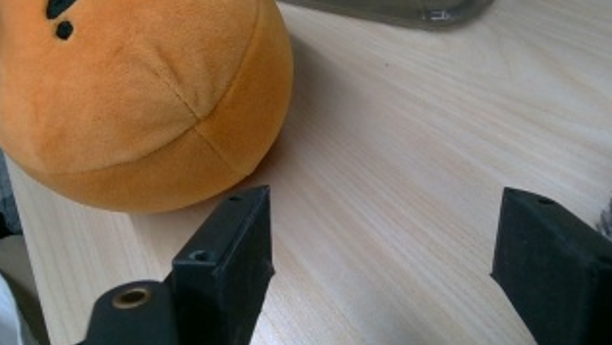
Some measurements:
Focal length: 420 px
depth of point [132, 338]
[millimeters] about 58 mm
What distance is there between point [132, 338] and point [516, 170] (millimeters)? about 148 mm
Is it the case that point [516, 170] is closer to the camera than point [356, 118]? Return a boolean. true
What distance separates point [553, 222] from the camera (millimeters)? about 76 mm
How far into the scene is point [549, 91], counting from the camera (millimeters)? about 175 mm
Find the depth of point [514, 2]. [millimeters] about 214 mm
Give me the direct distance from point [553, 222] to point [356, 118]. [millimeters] about 136 mm
